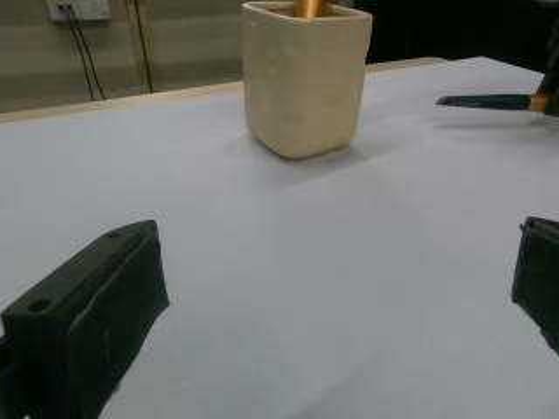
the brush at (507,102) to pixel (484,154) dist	3.0 inches
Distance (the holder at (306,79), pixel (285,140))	2.0 inches
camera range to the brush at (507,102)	14.3 inches
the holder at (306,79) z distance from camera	10.7 inches
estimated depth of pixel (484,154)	13.2 inches
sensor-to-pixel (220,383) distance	6.2 inches
